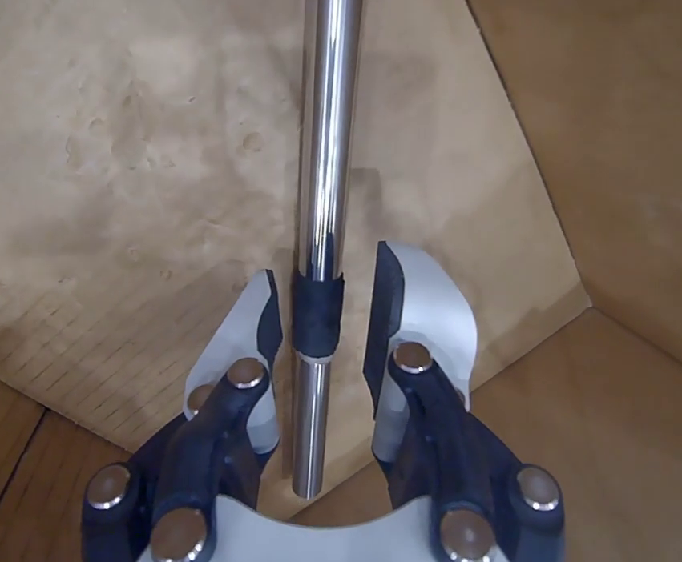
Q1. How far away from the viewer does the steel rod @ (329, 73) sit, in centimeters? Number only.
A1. 13.3

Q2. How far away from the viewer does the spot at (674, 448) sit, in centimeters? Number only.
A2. 18.3

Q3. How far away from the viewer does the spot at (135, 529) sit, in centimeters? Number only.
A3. 7.3

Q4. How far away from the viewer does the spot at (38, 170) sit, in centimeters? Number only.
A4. 14.2

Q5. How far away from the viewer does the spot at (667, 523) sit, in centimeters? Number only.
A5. 16.7

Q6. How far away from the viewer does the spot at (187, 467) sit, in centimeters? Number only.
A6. 7.4

